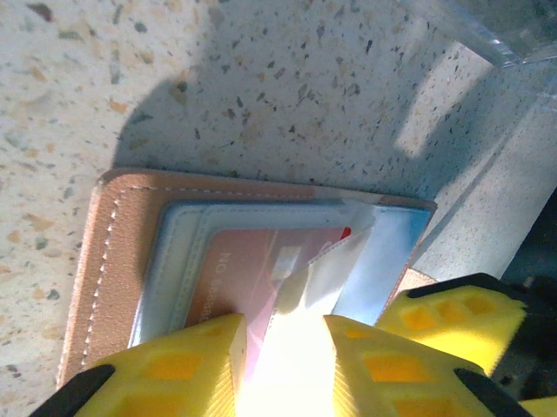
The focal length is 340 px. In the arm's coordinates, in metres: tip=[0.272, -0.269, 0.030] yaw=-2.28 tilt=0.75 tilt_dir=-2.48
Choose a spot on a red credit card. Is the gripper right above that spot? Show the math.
Red credit card: pixel (253, 261)
Spot straight below the gripper: (259, 310)
Gap right in the picture ≈ 0.000 m
Gap up in the picture ≈ 0.020 m
Picture right, in the arm's axes = (cos(yaw), sin(yaw)) = (cos(-2.28), sin(-2.28)) = (-0.651, -0.759)
Picture up, in the arm's axes = (-sin(yaw), cos(yaw)) = (0.759, -0.651)
Move = gap right × picture right + gap up × picture up = 0.000 × (-0.651, -0.759) + 0.020 × (0.759, -0.651) = (0.015, -0.013) m
Target = tip + move = (0.272, -0.269) + (0.015, -0.013) = (0.287, -0.282) m
Distance to move = √(0.015² + (-0.013)²) = 0.01985 m
Lined up (within 0.02 m)? 0.01985 < 0.02, so yes
